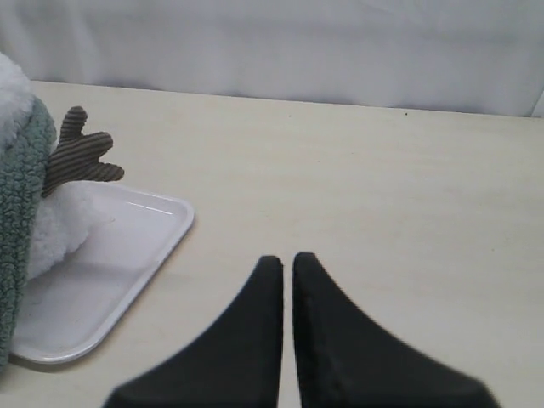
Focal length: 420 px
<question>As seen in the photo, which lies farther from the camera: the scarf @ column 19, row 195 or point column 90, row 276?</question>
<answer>point column 90, row 276</answer>
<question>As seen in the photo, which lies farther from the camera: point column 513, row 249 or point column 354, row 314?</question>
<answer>point column 513, row 249</answer>
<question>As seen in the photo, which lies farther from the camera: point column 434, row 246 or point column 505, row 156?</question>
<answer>point column 505, row 156</answer>
